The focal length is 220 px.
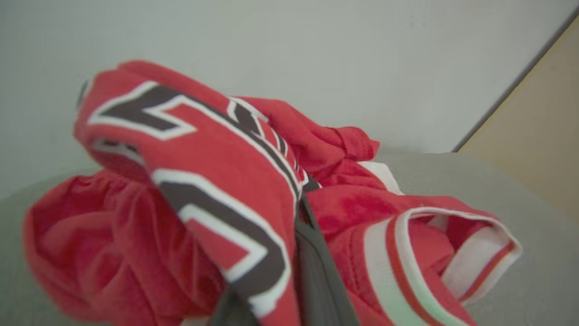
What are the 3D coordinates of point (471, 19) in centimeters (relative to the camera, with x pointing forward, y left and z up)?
(40.4, -36.8, 31.8)

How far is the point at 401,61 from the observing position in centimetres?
42.7

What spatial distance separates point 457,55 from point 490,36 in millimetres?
86

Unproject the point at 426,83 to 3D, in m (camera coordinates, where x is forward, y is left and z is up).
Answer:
(0.495, -0.326, 0.222)

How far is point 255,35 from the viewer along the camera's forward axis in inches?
12.84

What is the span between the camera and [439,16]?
381mm

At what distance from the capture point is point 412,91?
1.642 ft

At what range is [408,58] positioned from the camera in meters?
0.425

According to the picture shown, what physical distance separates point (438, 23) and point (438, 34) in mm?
22

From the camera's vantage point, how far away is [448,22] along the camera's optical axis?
393mm

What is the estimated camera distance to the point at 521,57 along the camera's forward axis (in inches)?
20.74

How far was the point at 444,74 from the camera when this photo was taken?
0.490m
